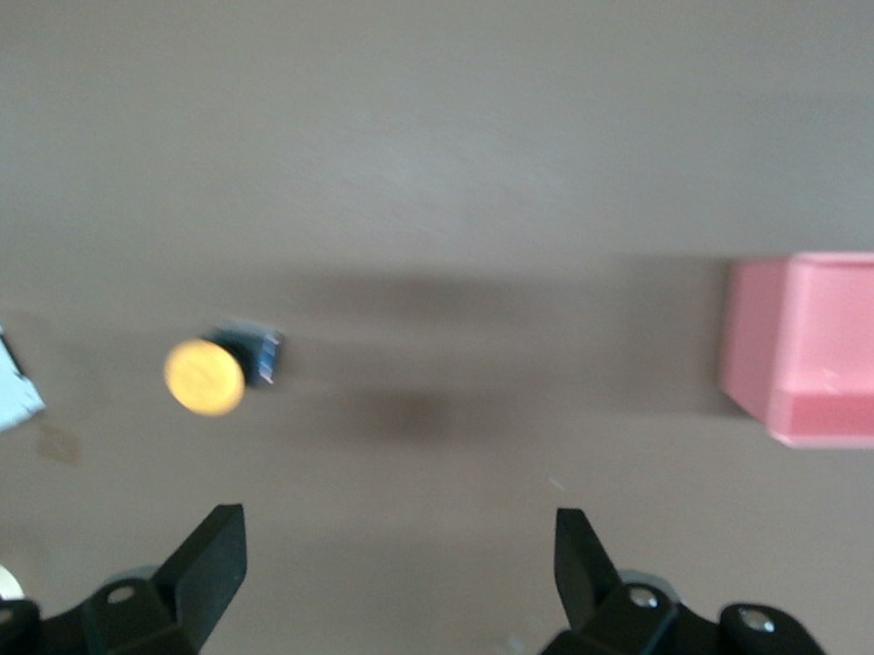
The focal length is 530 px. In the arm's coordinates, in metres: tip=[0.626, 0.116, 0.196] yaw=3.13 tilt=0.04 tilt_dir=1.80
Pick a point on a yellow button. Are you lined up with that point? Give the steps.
Yellow button: pixel (205, 378)
Where the gripper would land: (419, 373)
Gap right in the image ≈ -0.111 m
Gap up in the image ≈ 0.018 m
Image right, in the arm's axes = (cos(yaw), sin(yaw)) = (cos(3.13), sin(3.13)) = (-1.000, 0.012)
Image up, in the arm's axes = (-sin(yaw), cos(yaw)) = (-0.012, -1.000)
Move = gap right × image right + gap up × image up = -0.111 × (-1.000, 0.012) + 0.018 × (-0.012, -1.000) = (0.111, -0.019) m
New position = tip + move = (0.626, 0.116) + (0.111, -0.019) = (0.737, 0.097) m
Distance to move = √(0.111² + (-0.019)²) = 0.113 m
Lined up (within 0.02 m)? 0.113 ≥ 0.02, so no
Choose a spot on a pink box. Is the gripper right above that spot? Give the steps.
Pink box: pixel (809, 344)
Where the gripper would land: (419, 373)
Gap right in the image ≈ 0.270 m
Gap up in the image ≈ 0.014 m
Image right, in the arm's axes = (cos(yaw), sin(yaw)) = (cos(3.13), sin(3.13)) = (-1.000, 0.012)
Image up, in the arm's axes = (-sin(yaw), cos(yaw)) = (-0.012, -1.000)
Move = gap right × image right + gap up × image up = 0.270 × (-1.000, 0.012) + 0.014 × (-0.012, -1.000) = (-0.270, -0.011) m
New position = tip + move = (0.626, 0.116) + (-0.270, -0.011) = (0.356, 0.105) m
Distance to move = √((-0.270)² + (-0.011)²) = 0.270 m
Lined up (within 0.02 m)? 0.270 ≥ 0.02, so no
